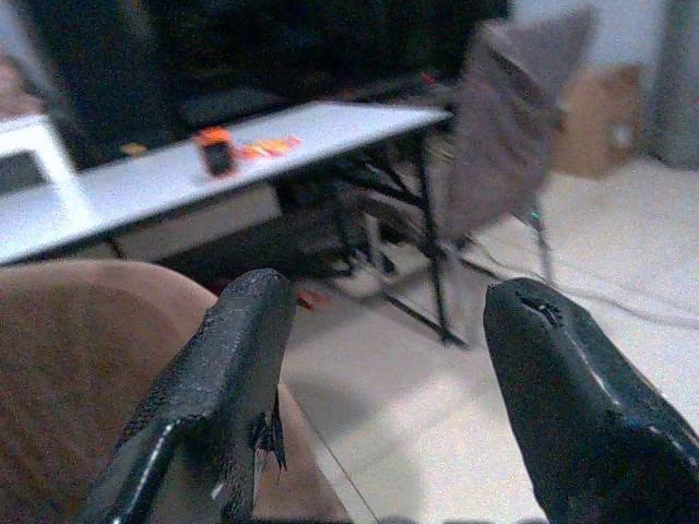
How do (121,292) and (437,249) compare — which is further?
(437,249)

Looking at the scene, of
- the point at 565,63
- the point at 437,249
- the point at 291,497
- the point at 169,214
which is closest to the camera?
the point at 291,497

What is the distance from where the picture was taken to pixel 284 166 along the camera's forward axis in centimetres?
88.4

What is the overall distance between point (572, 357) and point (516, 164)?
3.714 feet

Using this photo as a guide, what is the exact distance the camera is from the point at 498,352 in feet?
0.31

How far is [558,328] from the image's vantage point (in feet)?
0.24

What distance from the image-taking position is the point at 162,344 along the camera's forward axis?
0.56 metres

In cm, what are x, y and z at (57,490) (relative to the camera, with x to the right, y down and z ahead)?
(-40.4, 31.5, 60.5)

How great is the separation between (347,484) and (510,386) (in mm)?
1066

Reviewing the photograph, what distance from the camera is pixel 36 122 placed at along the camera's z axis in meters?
1.17

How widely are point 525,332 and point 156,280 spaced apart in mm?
624

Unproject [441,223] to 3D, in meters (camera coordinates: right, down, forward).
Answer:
(0.231, -0.098, 1.160)

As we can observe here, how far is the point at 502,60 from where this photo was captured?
0.90 m

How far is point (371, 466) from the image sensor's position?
105.9cm

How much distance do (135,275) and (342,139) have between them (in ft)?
1.76

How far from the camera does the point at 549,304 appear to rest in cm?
8.1

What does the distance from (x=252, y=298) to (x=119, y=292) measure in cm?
60.4

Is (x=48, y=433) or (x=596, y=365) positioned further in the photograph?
(x=48, y=433)

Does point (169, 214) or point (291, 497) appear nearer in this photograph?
point (291, 497)

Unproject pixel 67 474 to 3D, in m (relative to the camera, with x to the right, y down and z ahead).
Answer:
(-0.390, 0.292, 0.604)

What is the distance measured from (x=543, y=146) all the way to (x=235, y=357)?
1.21 m

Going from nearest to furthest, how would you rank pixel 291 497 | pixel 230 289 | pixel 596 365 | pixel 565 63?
1. pixel 596 365
2. pixel 230 289
3. pixel 291 497
4. pixel 565 63

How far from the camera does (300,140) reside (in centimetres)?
104.9
